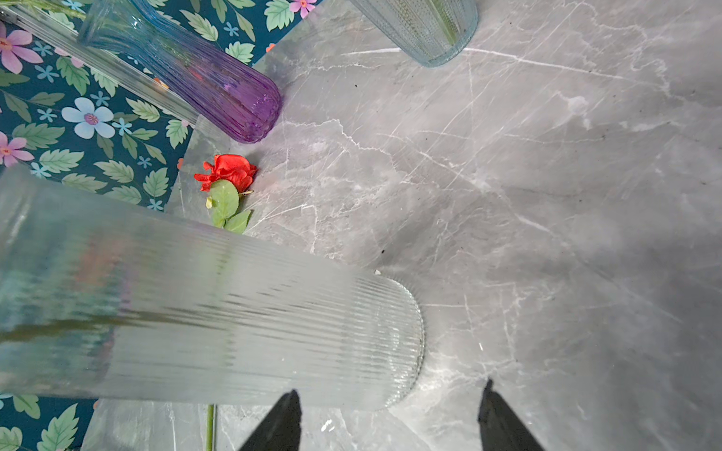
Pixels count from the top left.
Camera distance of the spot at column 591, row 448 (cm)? 13.5 cm
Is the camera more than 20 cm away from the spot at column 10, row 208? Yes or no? no
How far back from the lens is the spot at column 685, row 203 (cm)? 13.9 cm
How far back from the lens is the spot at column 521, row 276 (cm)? 18.0 cm
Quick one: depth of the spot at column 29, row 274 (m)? 0.103 m
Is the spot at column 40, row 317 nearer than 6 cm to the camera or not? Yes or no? no
